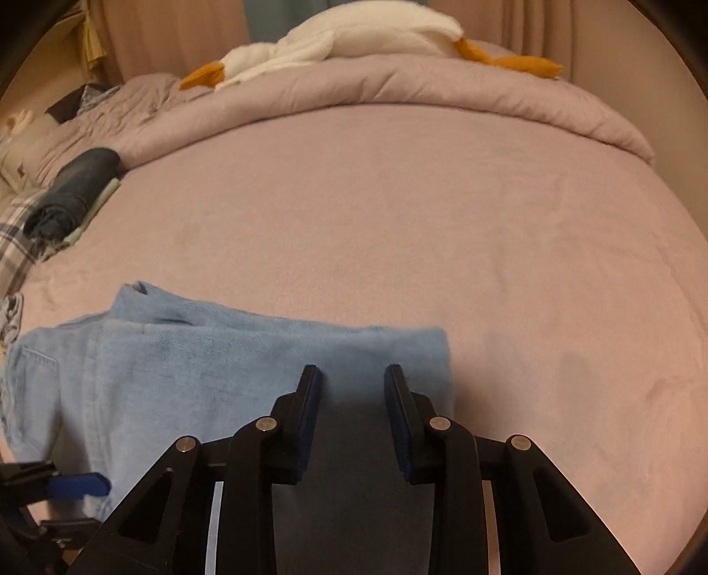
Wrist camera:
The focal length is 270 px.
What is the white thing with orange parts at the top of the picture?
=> A plush toy bird
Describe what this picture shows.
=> A black gripper is held over a light blue garment on a pink bed, with more folded clothes to the left and a white plush toy lying on bunched-up bedding at the back.
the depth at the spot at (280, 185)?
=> About 0.236m from the camera.
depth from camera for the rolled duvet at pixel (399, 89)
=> About 0.281m from the camera.
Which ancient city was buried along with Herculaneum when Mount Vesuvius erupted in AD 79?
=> Pompeii was buried in that eruption.
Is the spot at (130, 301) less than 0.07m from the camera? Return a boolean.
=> False
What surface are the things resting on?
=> A bed with a pink sheet
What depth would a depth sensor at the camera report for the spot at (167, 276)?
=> Roughly 0.192m.
